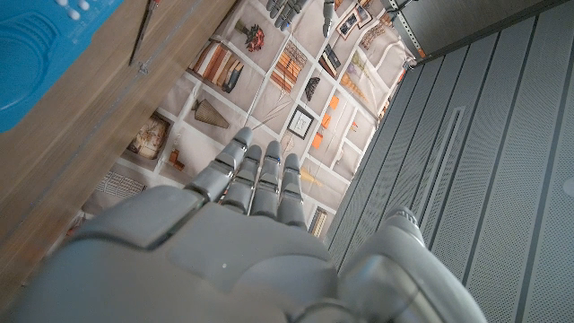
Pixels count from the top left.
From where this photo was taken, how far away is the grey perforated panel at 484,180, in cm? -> 119.6 cm
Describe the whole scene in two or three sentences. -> A grey robotic hand with jointed fingers reaches over a surface printed with white shelves holding books, frames and ornaments. On the left is a brown wood-look surface with a bright blue object at its edge, and on the right are grey panels with a fine dotted texture. Part of another robotic hand shows at the top.
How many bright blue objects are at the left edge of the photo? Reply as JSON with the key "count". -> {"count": 1}
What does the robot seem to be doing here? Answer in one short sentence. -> The robot seems to be holding its open hand out in front of a surface printed with shelves, without gripping anything.
